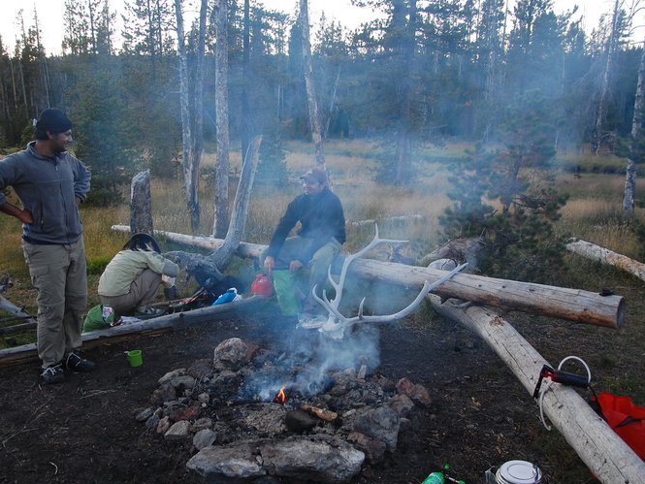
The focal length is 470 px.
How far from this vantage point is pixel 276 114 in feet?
63.1

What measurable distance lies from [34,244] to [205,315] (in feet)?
7.10

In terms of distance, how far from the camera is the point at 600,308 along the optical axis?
4065mm

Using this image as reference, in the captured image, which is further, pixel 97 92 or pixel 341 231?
pixel 97 92

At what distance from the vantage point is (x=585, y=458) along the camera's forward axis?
3.01 meters

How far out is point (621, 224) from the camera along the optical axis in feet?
40.8

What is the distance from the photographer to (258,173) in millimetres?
18538

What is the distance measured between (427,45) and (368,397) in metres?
16.8

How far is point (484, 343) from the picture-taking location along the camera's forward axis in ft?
17.4

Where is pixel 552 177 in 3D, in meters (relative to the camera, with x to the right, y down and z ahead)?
(4.26, -1.21, 8.89)

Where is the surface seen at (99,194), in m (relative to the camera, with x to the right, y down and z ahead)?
(-6.40, -1.36, 13.34)

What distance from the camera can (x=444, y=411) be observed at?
12.8ft

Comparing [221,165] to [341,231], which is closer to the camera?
[341,231]

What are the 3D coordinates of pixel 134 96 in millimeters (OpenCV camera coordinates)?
(-8657, -6687, 21456)

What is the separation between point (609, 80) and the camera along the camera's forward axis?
25.4 meters

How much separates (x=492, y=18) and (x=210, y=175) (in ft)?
92.8

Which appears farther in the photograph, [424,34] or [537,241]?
[424,34]

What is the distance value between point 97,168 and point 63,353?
10358 millimetres

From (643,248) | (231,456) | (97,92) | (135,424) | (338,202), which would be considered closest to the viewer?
(231,456)

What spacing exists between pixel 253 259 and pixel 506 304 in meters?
4.42

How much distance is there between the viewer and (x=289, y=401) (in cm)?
382

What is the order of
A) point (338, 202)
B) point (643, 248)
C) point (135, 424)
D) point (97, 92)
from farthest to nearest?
1. point (97, 92)
2. point (643, 248)
3. point (338, 202)
4. point (135, 424)

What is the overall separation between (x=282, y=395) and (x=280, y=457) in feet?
2.79
